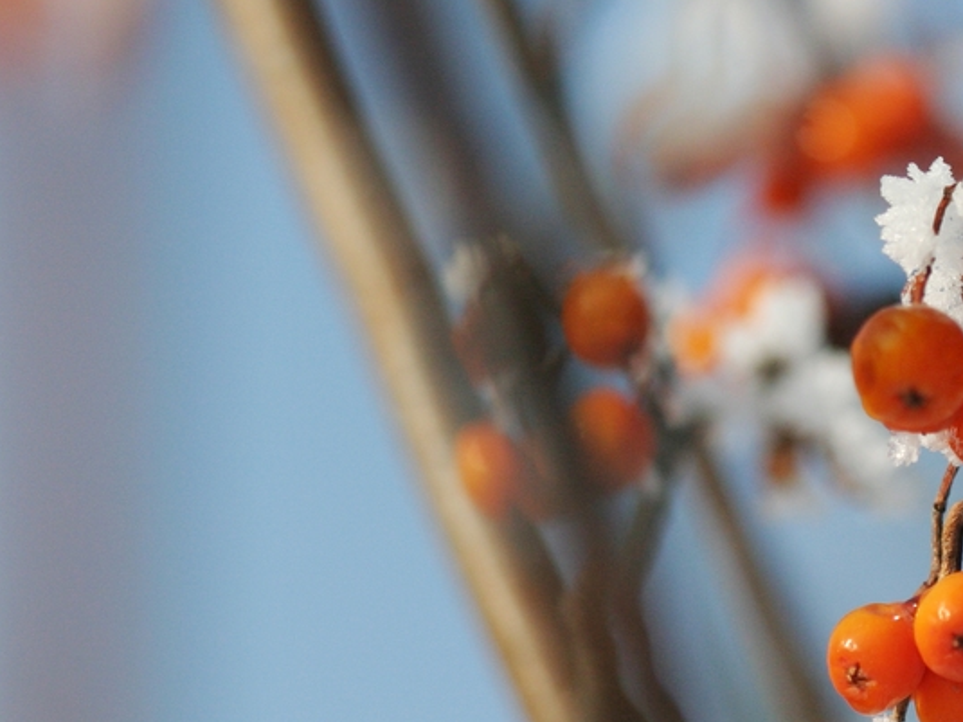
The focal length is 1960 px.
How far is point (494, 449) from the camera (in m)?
0.153
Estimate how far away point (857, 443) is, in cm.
20.2
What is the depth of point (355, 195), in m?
0.150
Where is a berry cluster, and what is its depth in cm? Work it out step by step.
Position in the image: (591, 415)
Endpoints: (499, 519), (625, 263)
Apparent size = √((625 − 499)² + (519 − 263)²) = 285 px
True size ≈ 2.5 cm
Distance from the camera = focal length × true size ÷ apparent size = 1960 × 2.5 ÷ 285 = 17.2 cm
